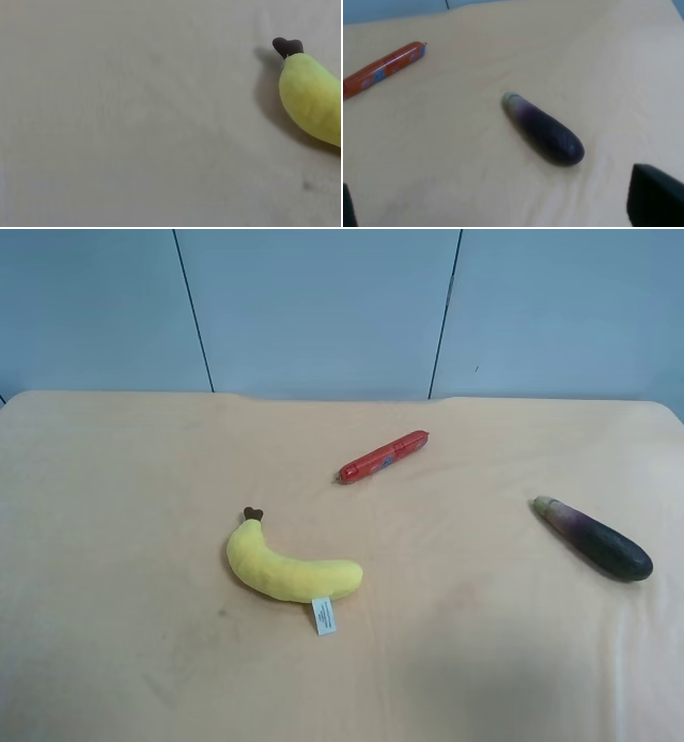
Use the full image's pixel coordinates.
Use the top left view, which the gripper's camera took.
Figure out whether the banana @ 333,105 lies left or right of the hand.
right
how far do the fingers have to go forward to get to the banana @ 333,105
around 10.2 in
